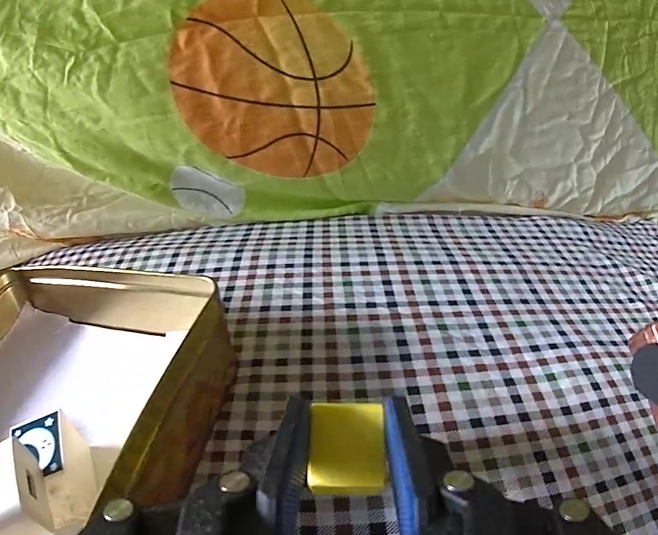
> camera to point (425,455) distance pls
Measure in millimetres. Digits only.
84
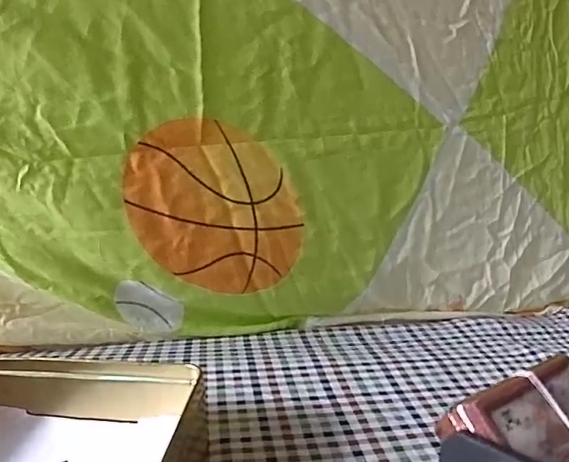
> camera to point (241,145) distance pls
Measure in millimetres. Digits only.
401
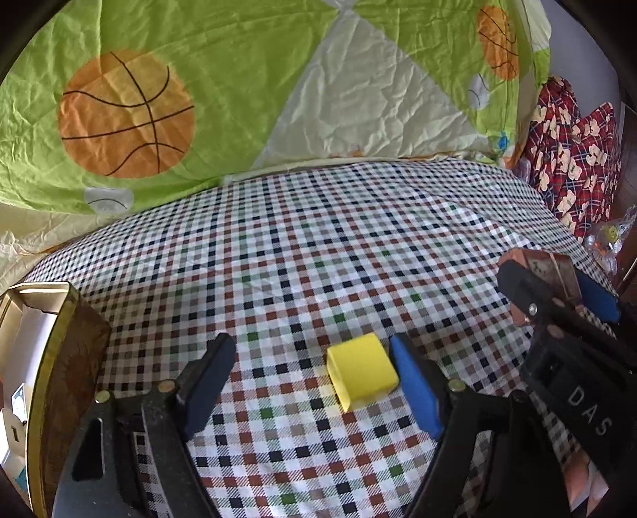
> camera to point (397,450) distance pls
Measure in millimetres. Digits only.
94
